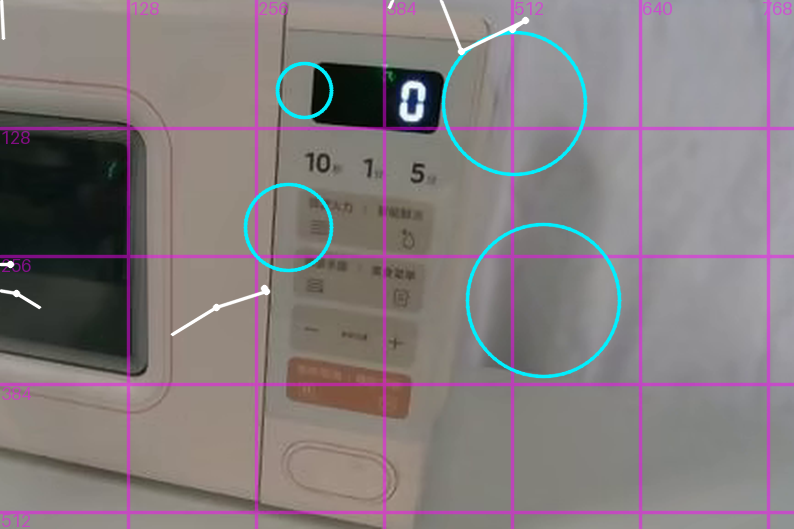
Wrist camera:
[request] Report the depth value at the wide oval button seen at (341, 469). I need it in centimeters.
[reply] ~36.0 cm
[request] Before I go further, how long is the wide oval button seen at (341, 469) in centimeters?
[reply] ~5.8 cm
